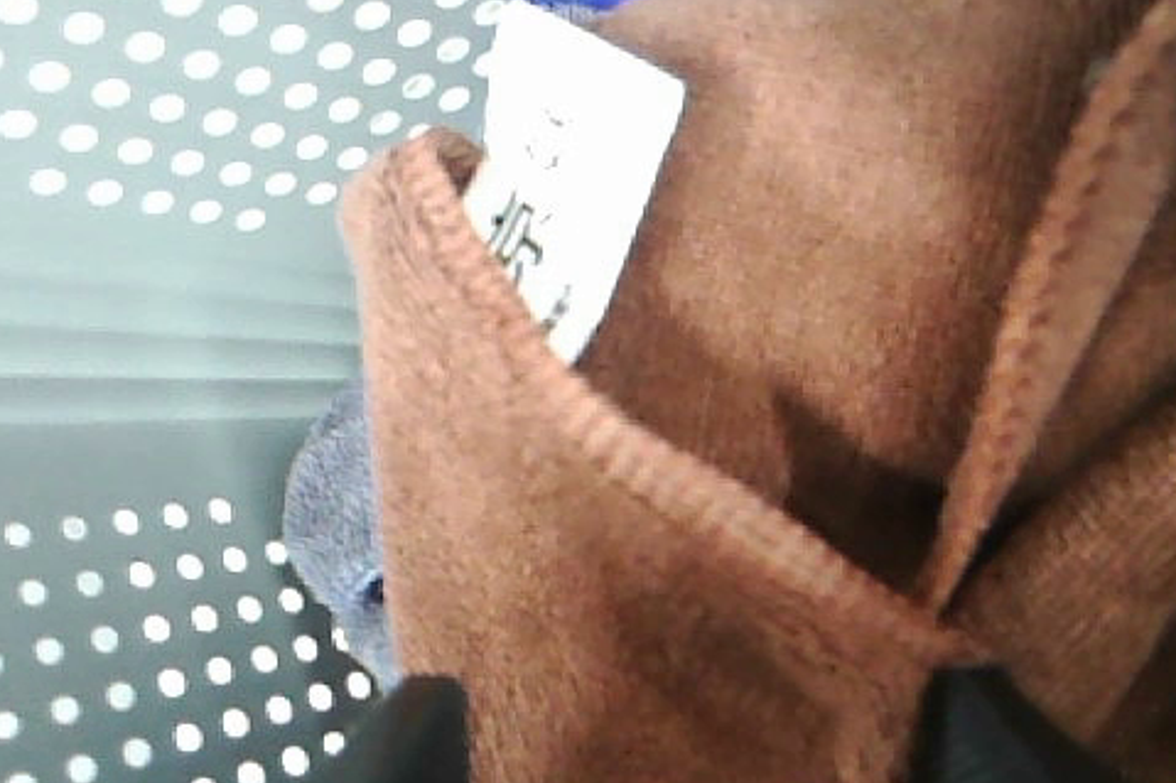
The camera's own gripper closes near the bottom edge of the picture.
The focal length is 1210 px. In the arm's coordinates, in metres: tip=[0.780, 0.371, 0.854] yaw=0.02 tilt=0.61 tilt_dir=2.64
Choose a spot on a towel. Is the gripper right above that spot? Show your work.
Towel: at (747, 497)
Where the gripper would land: (692, 760)
Offset right in the image ≈ 0.008 m
Offset up in the image ≈ 0.028 m
Image right, in the arm's axes = (cos(yaw), sin(yaw)) = (cos(0.02), sin(0.02)) = (1.000, 0.020)
Image up, in the arm's axes = (-sin(yaw), cos(yaw)) = (-0.020, 1.000)
Move = offset right × image right + offset up × image up = 0.008 × (1.000, 0.020) + 0.028 × (-0.020, 1.000) = (0.007, 0.028) m
New position = tip + move = (0.780, 0.371) + (0.007, 0.028) = (0.787, 0.399) m
Distance to move = √(0.007² + 0.028²) = 0.029 m
Lined up (within 0.02 m)? 0.029 ≥ 0.02, so no
